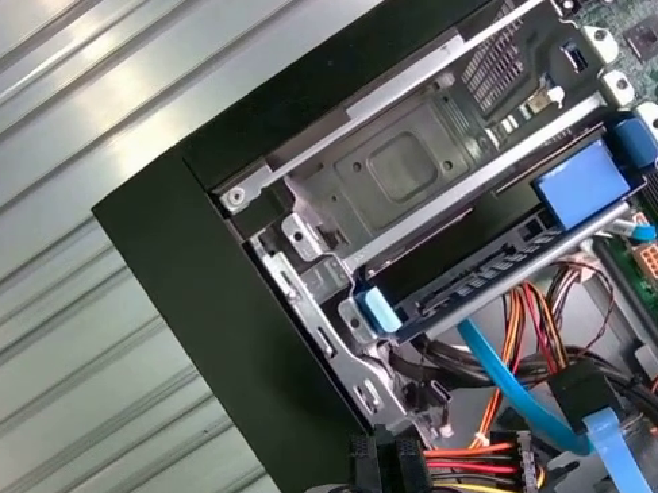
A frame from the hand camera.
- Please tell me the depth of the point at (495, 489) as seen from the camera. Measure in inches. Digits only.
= 6.6
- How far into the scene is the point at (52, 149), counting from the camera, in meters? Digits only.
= 0.361
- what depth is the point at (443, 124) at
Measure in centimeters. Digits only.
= 33.4
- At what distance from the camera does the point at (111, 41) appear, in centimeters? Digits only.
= 35.4
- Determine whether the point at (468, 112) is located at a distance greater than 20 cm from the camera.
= Yes.
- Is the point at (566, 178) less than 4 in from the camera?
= No.
